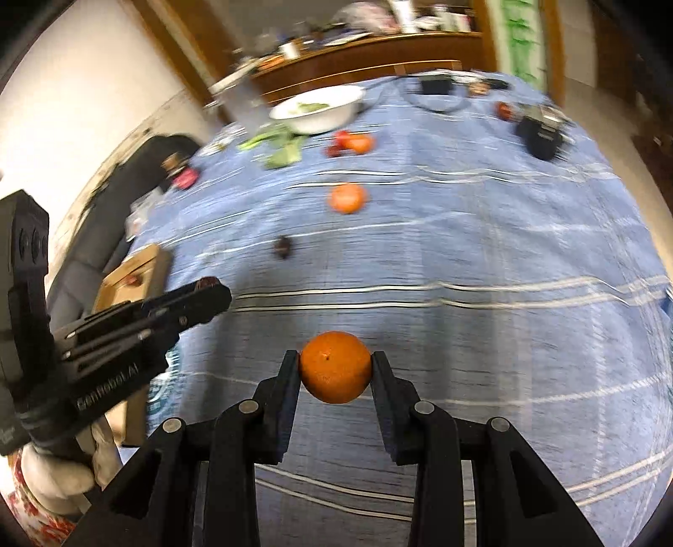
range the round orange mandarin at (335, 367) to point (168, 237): 440 mm.
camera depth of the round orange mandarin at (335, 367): 103 mm.
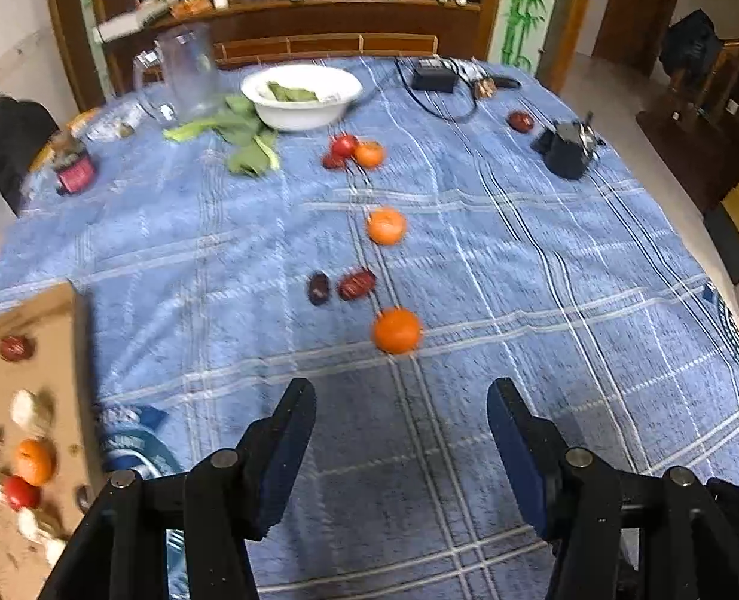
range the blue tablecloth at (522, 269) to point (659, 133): 2992 mm.
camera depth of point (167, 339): 263 mm.
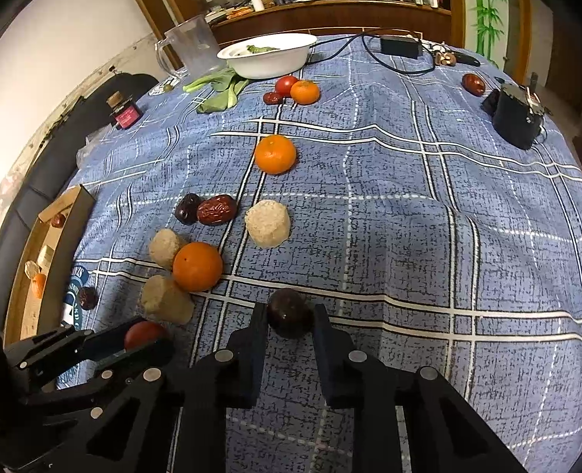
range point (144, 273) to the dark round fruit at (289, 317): 139 mm.
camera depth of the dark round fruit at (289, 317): 109 mm.
